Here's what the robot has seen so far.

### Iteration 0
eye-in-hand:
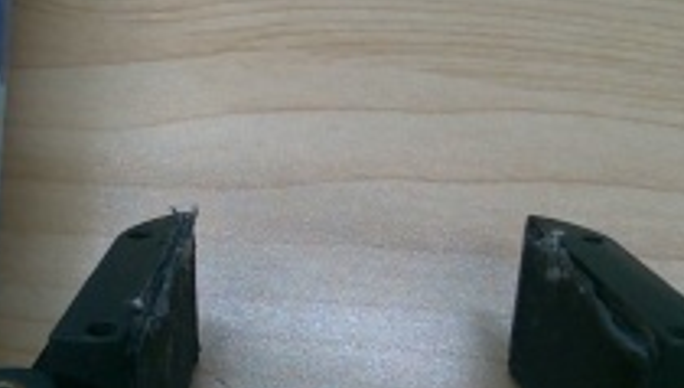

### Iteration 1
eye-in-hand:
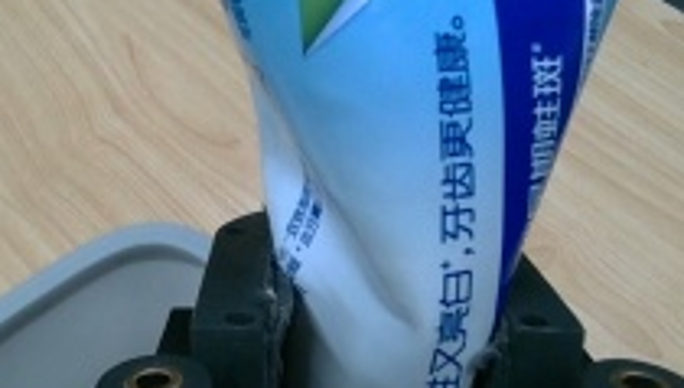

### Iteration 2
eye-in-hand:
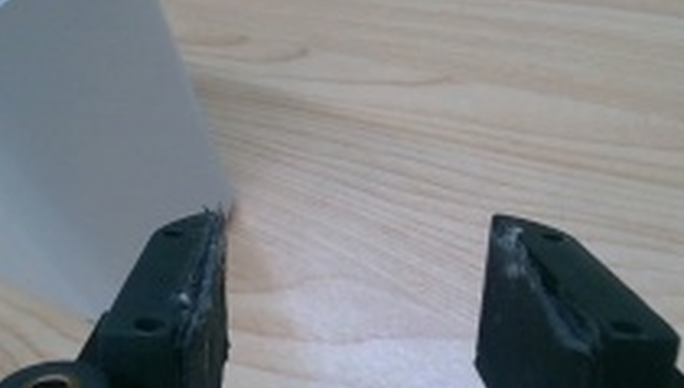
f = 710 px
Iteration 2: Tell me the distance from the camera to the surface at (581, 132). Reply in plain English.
I'd say 9.5 in.
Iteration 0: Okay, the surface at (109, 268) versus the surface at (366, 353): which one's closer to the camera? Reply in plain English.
The surface at (109, 268).
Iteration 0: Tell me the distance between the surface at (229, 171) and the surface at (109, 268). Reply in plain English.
That's roughly 1.9 in.
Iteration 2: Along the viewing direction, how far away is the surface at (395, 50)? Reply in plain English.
Close to 11.4 in.
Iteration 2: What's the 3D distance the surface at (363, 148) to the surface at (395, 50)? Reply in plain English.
Roughly 2.2 in in a straight line.
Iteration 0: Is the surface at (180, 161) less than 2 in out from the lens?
no
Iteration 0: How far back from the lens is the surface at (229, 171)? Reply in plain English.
It's roughly 5.0 in from the lens.
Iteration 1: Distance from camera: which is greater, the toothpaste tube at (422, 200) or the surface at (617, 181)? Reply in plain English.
That's the surface at (617, 181).
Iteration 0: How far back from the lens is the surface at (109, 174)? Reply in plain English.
It's roughly 4.9 in from the lens.
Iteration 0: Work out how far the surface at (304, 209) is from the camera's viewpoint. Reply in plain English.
The surface at (304, 209) sits about 4.8 in away.
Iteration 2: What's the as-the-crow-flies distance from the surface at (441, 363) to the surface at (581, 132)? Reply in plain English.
Best guess: 3.8 in.
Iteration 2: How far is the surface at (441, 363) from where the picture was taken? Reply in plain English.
About 7.6 in.
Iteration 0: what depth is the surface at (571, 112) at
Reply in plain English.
About 5.4 in from the camera.
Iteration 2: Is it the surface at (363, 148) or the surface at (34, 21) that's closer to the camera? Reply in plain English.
The closer one is the surface at (34, 21).
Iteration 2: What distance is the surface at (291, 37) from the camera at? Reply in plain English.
Its depth is about 12.2 in.
